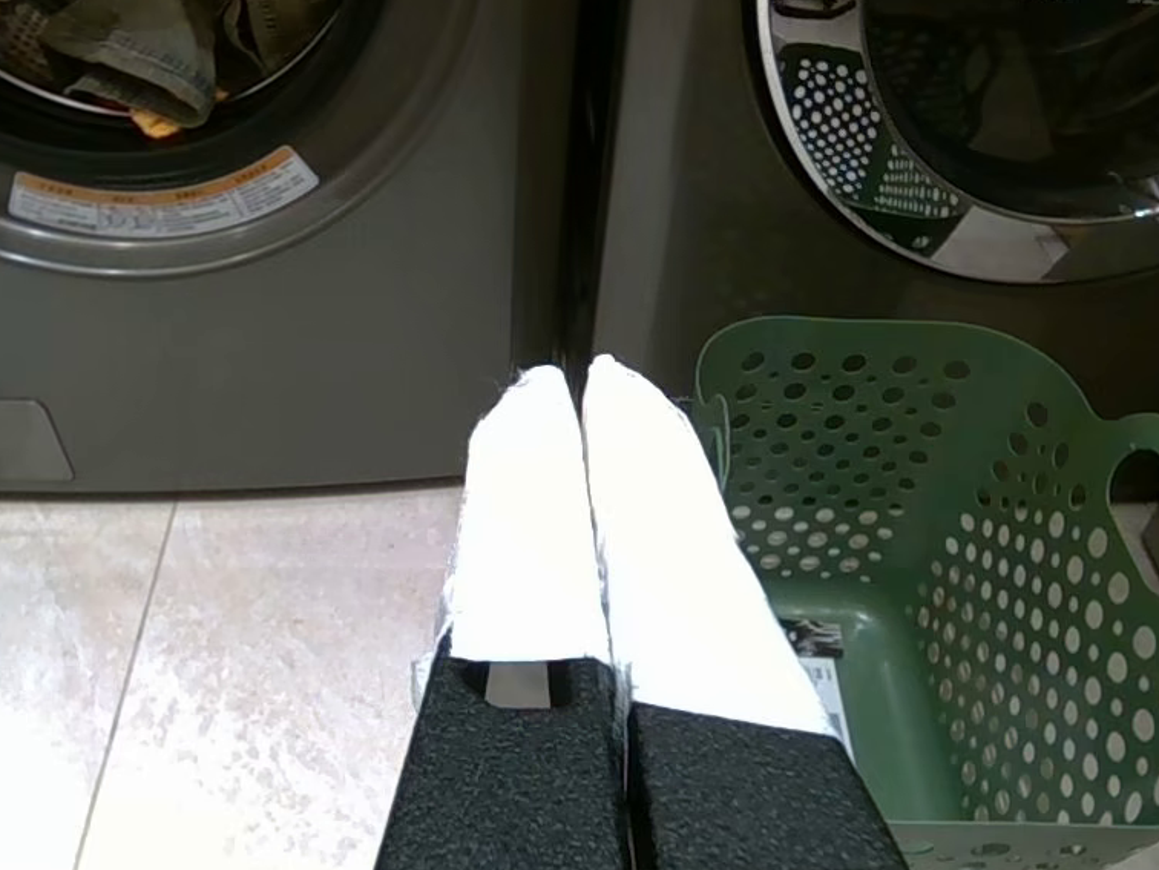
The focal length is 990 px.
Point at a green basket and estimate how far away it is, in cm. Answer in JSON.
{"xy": [917, 453], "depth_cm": 80.1}
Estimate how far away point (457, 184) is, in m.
0.762
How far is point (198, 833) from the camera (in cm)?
77.4
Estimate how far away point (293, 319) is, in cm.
84.4
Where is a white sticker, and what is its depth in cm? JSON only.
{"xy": [203, 207], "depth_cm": 78.3}
